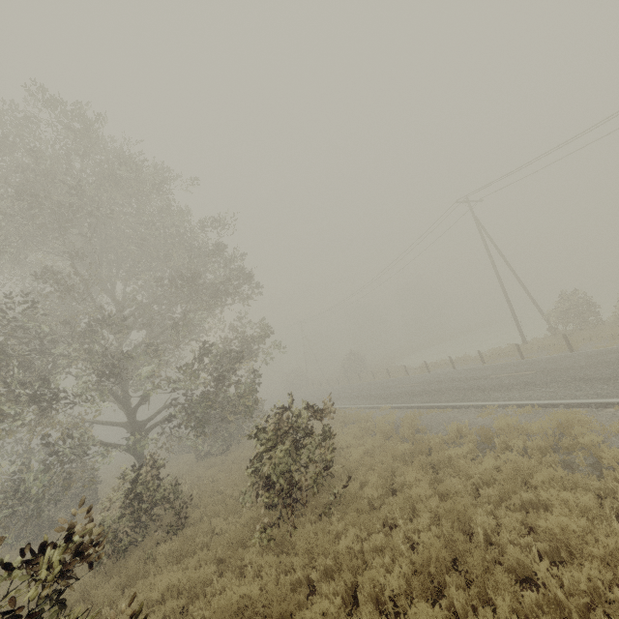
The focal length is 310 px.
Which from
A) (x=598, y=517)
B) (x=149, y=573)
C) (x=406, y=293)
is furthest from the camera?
(x=406, y=293)

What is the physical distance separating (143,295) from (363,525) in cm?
1721

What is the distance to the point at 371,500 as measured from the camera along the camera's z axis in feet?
26.0

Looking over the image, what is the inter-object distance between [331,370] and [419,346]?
2722cm

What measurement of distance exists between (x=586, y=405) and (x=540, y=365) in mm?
6340

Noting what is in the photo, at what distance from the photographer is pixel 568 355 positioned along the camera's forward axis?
1519 centimetres

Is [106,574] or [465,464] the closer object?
[465,464]

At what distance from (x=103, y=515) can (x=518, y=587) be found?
10.3 m

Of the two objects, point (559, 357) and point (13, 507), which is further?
point (559, 357)

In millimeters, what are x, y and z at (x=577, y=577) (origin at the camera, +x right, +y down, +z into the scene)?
(3443, 3443, 3971)

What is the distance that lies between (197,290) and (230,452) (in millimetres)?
10307

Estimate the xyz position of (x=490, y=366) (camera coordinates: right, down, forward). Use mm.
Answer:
(11032, 3442, 18828)

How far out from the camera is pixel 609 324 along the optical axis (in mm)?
19219

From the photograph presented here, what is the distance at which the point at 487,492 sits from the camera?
21.5 feet

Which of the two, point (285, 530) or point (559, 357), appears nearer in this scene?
point (285, 530)

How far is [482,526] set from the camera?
18.5 ft

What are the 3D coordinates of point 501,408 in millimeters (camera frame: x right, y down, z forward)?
(7124, 3679, 11484)

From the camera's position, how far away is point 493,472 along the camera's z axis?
6.81 m

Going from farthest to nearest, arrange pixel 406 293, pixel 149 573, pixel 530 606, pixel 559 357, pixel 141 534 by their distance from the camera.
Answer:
pixel 406 293 > pixel 559 357 > pixel 141 534 > pixel 149 573 > pixel 530 606

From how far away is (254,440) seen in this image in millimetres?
8672

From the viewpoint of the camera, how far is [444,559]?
5.19m
